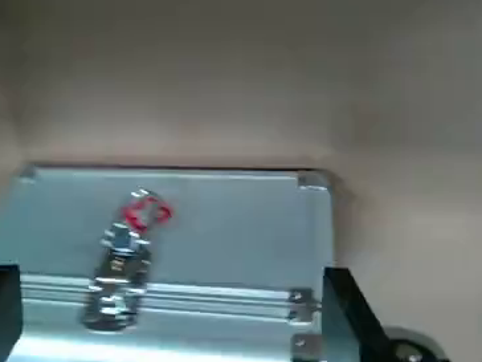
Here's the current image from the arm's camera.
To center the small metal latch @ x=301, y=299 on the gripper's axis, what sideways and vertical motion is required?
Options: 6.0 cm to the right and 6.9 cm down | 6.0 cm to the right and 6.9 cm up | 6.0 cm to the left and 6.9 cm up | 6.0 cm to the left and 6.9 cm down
6.0 cm to the right and 6.9 cm down
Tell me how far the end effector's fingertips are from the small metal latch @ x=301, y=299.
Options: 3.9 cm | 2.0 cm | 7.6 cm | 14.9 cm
14.9 cm
